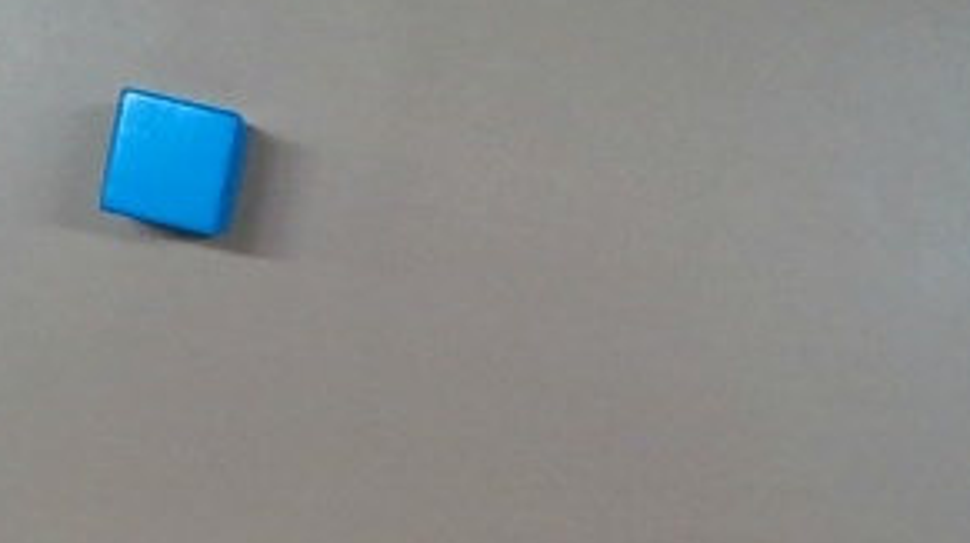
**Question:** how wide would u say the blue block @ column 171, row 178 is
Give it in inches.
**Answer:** 2.0 in.

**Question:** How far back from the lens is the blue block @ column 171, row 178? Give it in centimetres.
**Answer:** 51.9 cm.

